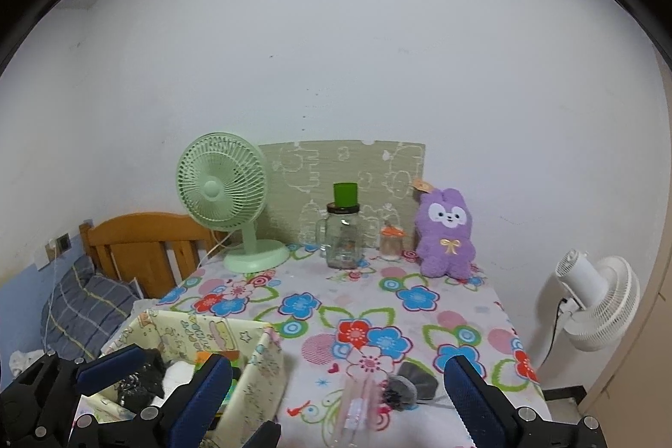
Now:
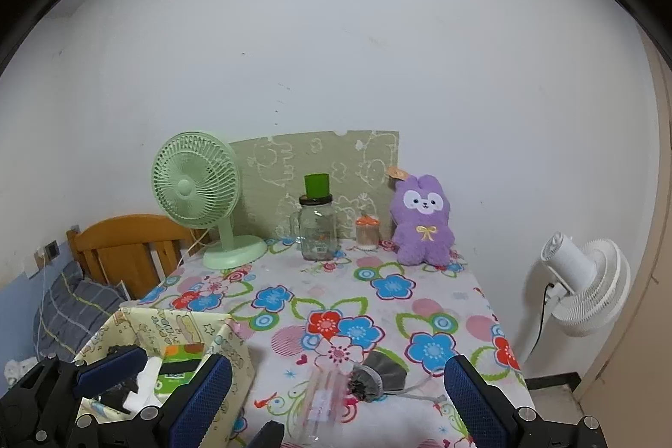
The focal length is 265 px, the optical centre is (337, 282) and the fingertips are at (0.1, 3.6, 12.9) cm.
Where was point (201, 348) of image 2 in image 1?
[236, 355]
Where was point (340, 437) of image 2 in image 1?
[375, 445]
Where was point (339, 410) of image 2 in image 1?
[374, 418]
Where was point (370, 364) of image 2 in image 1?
[404, 374]
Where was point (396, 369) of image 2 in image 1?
[429, 380]
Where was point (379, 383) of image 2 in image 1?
[414, 393]
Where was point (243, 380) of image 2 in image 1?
[278, 388]
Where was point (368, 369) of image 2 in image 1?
[403, 380]
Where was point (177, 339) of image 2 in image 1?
[208, 345]
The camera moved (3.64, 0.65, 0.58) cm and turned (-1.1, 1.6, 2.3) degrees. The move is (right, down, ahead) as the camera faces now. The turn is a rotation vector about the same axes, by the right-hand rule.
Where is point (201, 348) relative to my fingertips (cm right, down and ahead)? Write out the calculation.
Same point in image 1: (236, 355)
Lens distortion: too large to triangulate
Depth ≈ 25.9 cm
Right of the camera ≈ -15.1 cm
Down from the camera ≈ 7.2 cm
From the fingertips = (right, down, depth) - fingertips = (-15.1, 7.2, 25.9) - (0.1, 3.6, 12.9) = (-15.2, 3.6, 13.0) cm
If I closed now, would that point be between the fingertips? no
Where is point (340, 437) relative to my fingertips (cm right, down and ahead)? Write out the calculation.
Same point in image 1: (375, 445)
Lens distortion: too large to triangulate
Depth ≈ 23.8 cm
Right of the camera ≈ 0.3 cm
Down from the camera ≈ 15.8 cm
From the fingertips = (right, down, depth) - fingertips = (0.3, 15.8, 23.8) - (0.1, 3.6, 12.9) = (0.2, 12.2, 10.9) cm
If I closed now, would that point be between the fingertips? no
